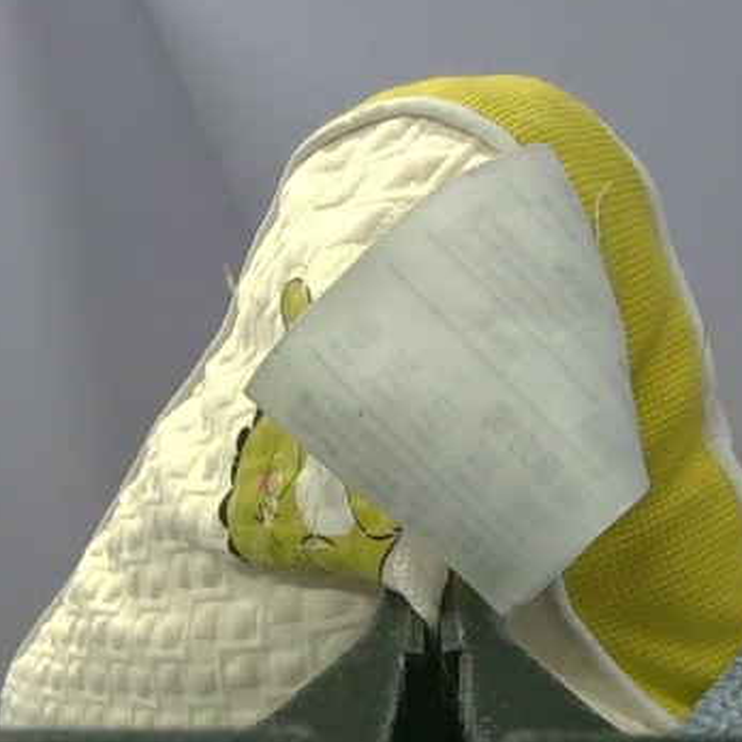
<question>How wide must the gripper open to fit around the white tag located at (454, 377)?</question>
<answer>Probably around 51 millimetres.</answer>
